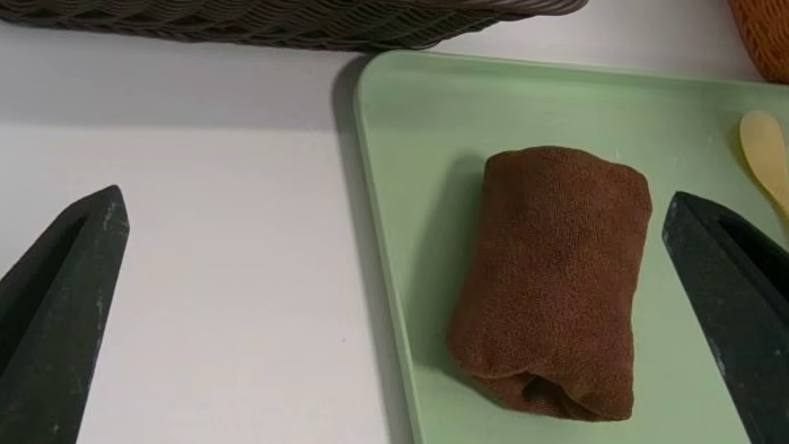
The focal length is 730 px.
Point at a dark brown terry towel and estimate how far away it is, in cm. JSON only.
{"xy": [541, 331], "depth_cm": 29.8}
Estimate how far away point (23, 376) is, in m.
0.081
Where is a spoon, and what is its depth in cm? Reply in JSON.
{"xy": [761, 136], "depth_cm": 47.3}
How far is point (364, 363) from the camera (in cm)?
32.5
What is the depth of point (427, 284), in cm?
34.8
